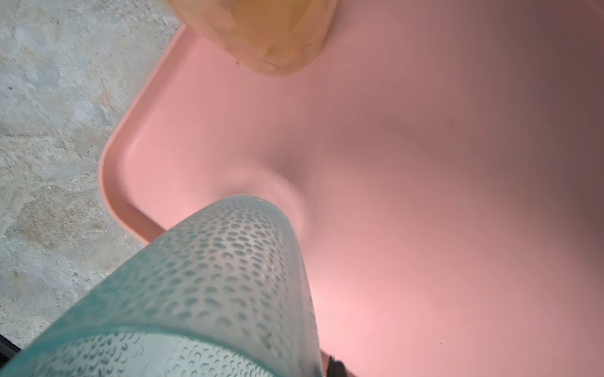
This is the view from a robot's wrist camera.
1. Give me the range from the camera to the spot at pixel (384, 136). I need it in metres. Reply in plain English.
Somewhere near 0.196 m.
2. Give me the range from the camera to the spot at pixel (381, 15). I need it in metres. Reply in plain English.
Somewhere near 0.190 m.
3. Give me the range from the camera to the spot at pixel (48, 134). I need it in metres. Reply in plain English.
Somewhere near 0.202 m.
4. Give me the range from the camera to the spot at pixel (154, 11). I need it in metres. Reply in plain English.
Somewhere near 0.193 m.
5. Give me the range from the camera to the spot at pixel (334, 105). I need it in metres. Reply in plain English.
Somewhere near 0.195 m.
